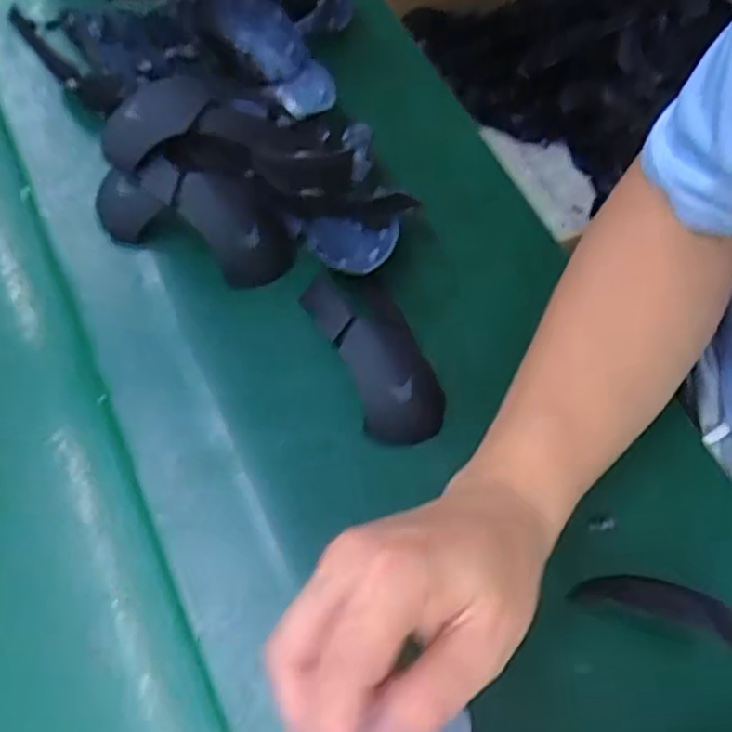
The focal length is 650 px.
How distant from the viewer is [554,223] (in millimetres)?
705

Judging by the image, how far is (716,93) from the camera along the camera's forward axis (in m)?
0.311

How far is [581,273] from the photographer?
0.358m

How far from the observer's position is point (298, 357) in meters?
0.385

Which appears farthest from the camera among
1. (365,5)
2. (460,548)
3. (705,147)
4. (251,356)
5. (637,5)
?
(637,5)

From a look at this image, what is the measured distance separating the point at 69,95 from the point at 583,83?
0.529m

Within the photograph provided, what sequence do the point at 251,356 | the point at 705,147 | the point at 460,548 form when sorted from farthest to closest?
the point at 251,356 → the point at 705,147 → the point at 460,548

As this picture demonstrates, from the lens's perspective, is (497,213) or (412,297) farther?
(497,213)

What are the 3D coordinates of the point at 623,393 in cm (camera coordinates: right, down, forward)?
(13.5, 1.5, 33.5)

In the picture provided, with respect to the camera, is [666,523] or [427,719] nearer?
[427,719]

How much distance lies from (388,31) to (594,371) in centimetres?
37.2

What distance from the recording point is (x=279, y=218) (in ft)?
1.404

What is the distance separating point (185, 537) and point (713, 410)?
0.334 meters

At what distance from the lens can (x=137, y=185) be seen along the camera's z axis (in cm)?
40.7

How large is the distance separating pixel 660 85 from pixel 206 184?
572 mm

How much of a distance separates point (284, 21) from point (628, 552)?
413 millimetres

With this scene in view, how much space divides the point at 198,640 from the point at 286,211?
0.262 metres

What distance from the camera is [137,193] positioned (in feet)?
1.345

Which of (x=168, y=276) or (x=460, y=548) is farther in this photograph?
(x=168, y=276)

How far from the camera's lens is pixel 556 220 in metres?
0.702

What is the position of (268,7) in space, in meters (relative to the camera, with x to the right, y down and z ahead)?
(-0.065, -0.240, 0.468)

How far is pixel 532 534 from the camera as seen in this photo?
0.910 feet

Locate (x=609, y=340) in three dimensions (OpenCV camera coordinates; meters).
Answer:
(0.128, -0.013, 0.337)
